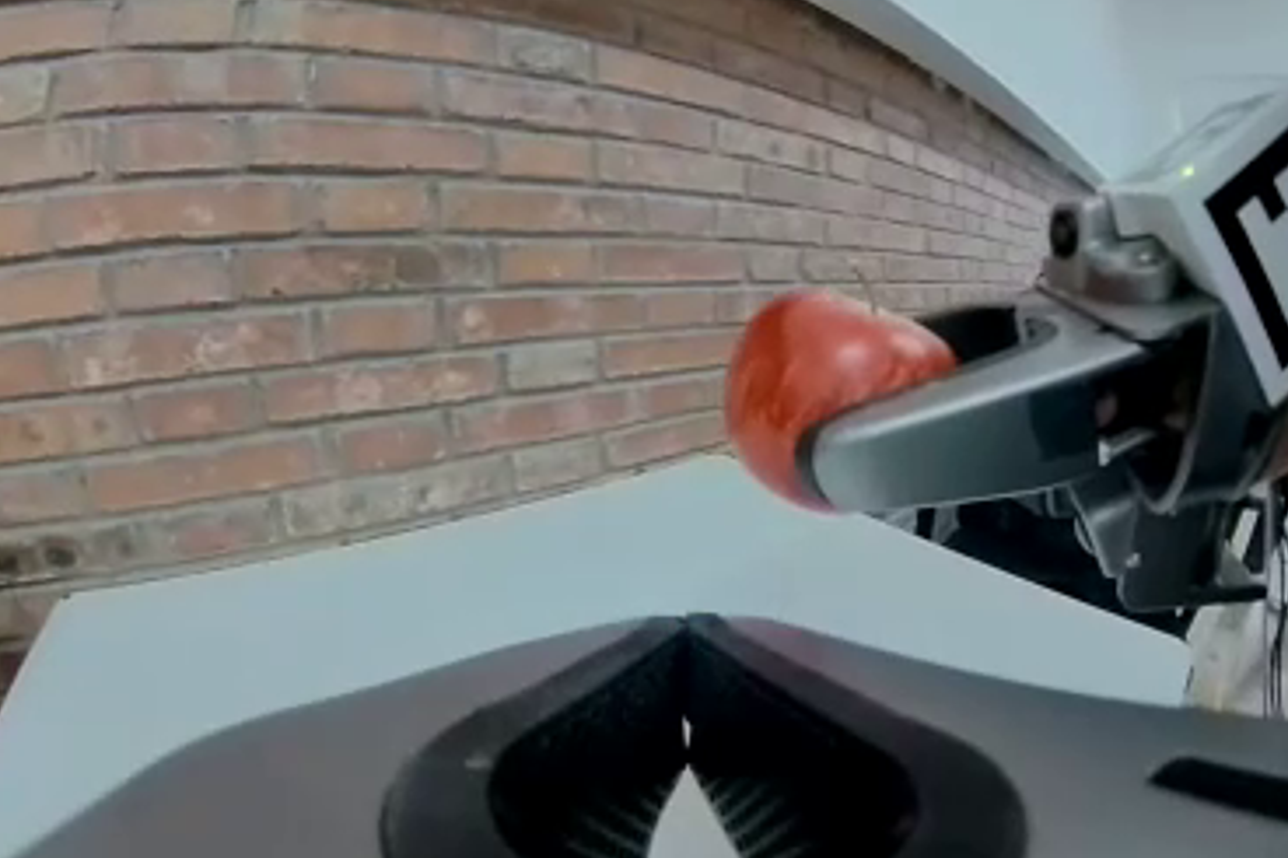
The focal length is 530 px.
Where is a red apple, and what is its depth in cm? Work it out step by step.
Location: (803, 393)
Opposite edges: (745, 463), (881, 312)
Size in the image = sqrt((881 - 745)^2 + (463 - 312)^2) = 203 px
Physical size ≈ 6.3 cm
Distance = focal length * physical size / size in the image = 530 * 6.3 / 203 = 16.4 cm
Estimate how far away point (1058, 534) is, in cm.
109.2
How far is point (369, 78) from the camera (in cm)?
42.5
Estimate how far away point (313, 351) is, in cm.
44.2
